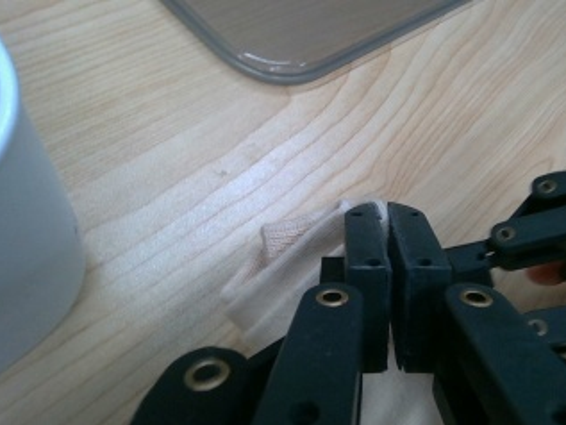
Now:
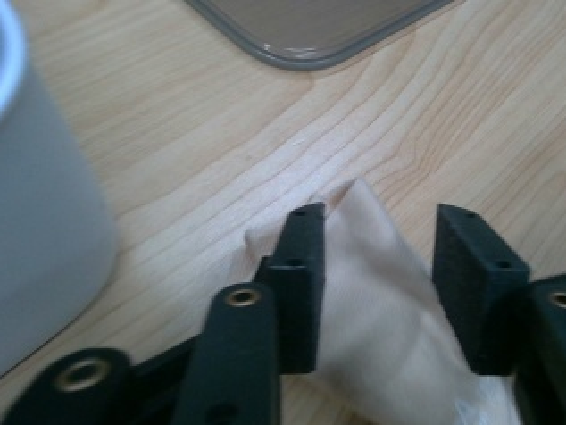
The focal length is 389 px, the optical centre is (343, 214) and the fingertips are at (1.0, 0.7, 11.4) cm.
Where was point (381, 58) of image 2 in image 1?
[357, 76]
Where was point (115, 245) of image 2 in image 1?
[84, 262]
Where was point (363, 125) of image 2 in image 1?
[338, 145]
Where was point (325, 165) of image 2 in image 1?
[301, 184]
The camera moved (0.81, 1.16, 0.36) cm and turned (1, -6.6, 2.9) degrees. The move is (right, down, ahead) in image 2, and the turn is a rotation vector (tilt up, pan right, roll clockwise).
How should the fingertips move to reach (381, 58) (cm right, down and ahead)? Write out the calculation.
Same point in image 1: (357, 76)
Lens distortion: small
With the camera's turn undone = (357, 76) rotated by (-1, 6.6, -2.9) degrees = (395, 81)
Shift in y = 81 - 58 = 23 px
Pixels from centre = 81 - 214 = -133 px
Depth = (focal length * move down - pixels from centre * move ahead) / shift = (389 * 1.16 - (-133) * 0.36) / 23 = (451.24 - (-47.88)) / 23 = 499.12 / 23 = 21.7 cm
Right of the camera = (x - centre x) * depth / focal length = (381 - 343) * 21.7 / 389 = 2.1 cm
Down from the camera = (y - centre y) * depth / focal length = (58 - 214) * 21.7 / 389 = -8.7 cm
Offset = (right, down, depth) - fingertips = (2.1, -8.7, 21.7) - (1.0, 0.7, 11.4) = (1.1, -9.4, 10.3) cm
Between the fingers? no
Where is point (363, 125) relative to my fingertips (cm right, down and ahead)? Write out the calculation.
Same point in image 1: (338, 145)
Lens distortion: small
With the camera's turn undone = (338, 145) rotated by (-1, 6.6, -2.9) degrees = (380, 151)
Shift in y = 151 - 125 = 26 px
Pixels from centre = 151 - 214 = -63 px
Depth = (focal length * move down - pixels from centre * move ahead) / shift = (389 * 1.16 - (-63) * 0.36) / 26 = (451.24 - (-22.68)) / 26 = 473.92 / 26 = 18.2 cm
Right of the camera = (x - centre x) * depth / focal length = (363 - 343) * 18.2 / 389 = 0.9 cm
Down from the camera = (y - centre y) * depth / focal length = (125 - 214) * 18.2 / 389 = -4.2 cm
Offset = (right, down, depth) - fingertips = (0.9, -4.2, 18.2) - (1.0, 0.7, 11.4) = (-0.1, -4.9, 6.8) cm
Between the fingers? no
